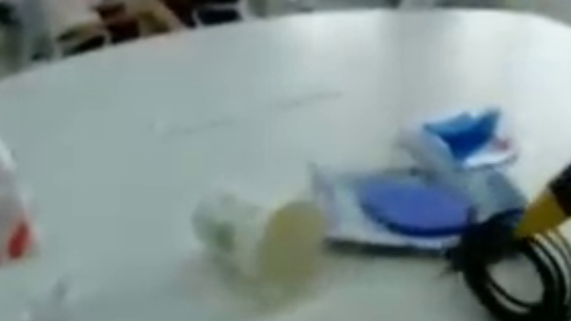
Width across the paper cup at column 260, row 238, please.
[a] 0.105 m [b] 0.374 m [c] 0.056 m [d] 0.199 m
c
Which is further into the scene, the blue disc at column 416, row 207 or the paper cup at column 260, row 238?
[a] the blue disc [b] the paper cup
a
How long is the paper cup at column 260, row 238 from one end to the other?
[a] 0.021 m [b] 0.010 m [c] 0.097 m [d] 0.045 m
c
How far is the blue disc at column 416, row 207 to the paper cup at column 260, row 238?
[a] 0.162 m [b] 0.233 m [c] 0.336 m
a
